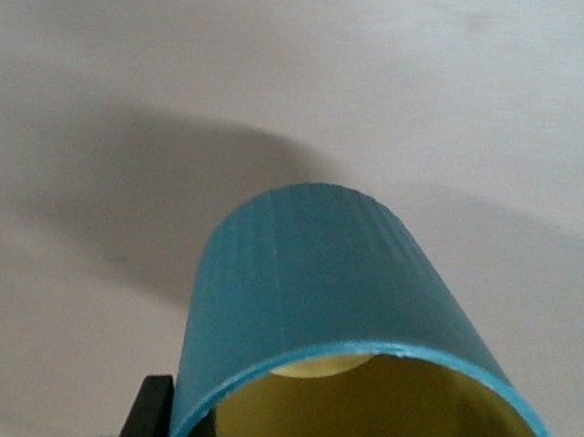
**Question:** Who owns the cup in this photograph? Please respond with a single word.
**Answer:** Unknown

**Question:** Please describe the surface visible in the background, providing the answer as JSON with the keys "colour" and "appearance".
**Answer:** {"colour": "pale grey", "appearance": "plain, with soft shadows"}

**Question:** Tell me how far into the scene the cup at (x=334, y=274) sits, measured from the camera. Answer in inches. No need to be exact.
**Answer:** 5 in.

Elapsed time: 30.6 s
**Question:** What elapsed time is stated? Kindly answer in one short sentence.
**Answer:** The stated elapsed time is 30.6 s.

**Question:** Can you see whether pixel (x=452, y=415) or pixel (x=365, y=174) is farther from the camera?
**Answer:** Pixel (x=365, y=174).

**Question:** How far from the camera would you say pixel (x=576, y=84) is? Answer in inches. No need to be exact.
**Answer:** 10 in.

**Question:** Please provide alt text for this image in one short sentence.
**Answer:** A blue cup with a yellow interior is seen up close against a pale, shadowed surface.

